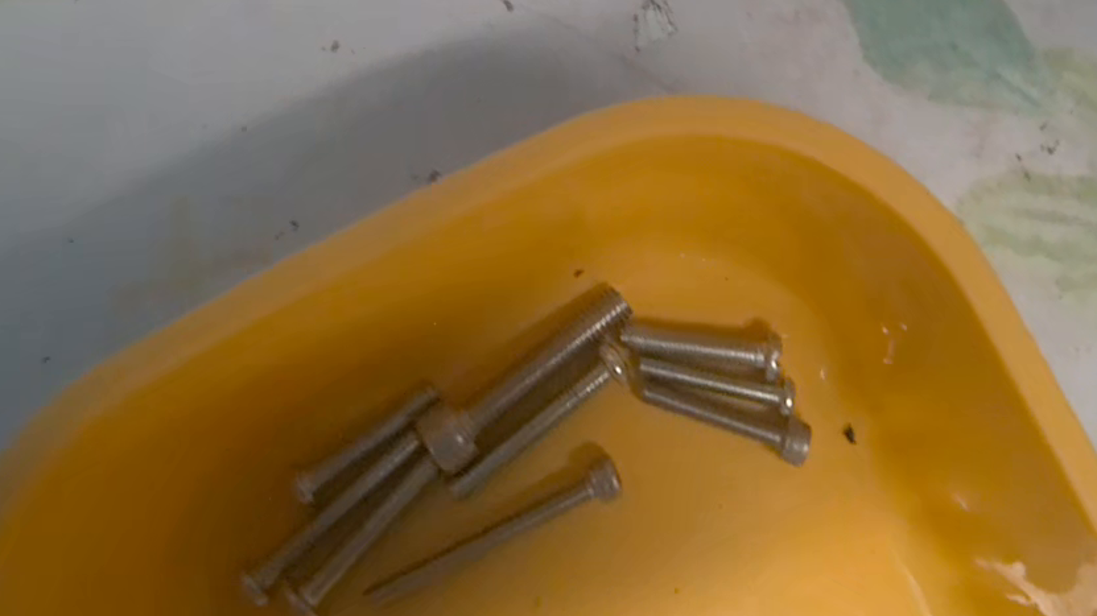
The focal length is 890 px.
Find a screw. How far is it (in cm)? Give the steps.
Position in the image: (596, 486)
Opposite edges: (386, 603), (617, 473)
Apparent span = √((617 - 386)² + (603 - 473)²) = 265 px
True span ≈ 5.2 cm
Distance = focal length · true span / apparent span = 890 · 5.2 / 265 = 17.5 cm
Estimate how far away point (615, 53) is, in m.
0.20
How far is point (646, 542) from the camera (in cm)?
18.2
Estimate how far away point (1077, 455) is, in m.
0.12
